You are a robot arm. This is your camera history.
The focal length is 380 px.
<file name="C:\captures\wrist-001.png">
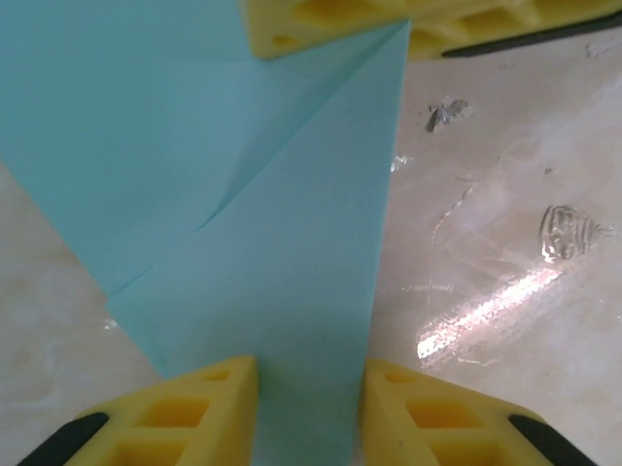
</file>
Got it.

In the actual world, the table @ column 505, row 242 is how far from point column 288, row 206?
about 56 mm
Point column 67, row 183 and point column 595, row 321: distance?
about 140 mm
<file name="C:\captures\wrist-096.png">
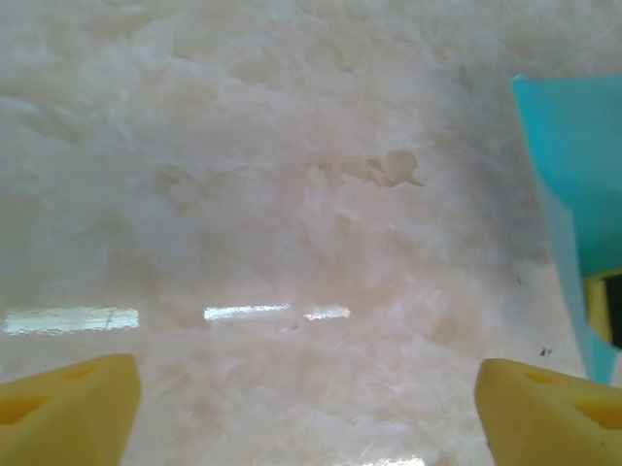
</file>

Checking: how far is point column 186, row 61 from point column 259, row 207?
about 98 mm
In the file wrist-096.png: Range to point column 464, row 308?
about 262 mm
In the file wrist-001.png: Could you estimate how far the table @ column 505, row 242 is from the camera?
about 98 mm
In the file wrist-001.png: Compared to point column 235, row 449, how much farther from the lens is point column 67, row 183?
about 24 mm
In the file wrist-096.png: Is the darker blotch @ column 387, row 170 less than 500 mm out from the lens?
yes
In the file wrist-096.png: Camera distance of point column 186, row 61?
about 228 mm
